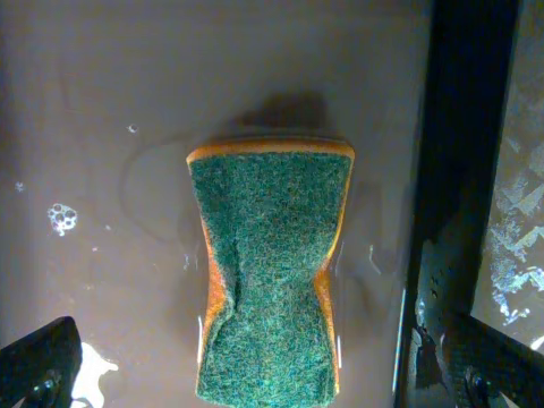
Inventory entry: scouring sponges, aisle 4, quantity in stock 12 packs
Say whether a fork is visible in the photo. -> No, there isn't one.
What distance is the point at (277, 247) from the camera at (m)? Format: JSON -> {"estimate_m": 0.115}
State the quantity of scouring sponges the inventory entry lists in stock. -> The entry lists 12 packs in stock.
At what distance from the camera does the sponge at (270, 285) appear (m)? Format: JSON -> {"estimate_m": 0.120}
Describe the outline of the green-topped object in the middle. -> Hourglass, narrow in the middle
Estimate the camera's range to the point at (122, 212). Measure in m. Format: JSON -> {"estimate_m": 0.145}
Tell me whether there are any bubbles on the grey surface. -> Yes, there are.
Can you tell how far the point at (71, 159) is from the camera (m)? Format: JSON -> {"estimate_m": 0.141}
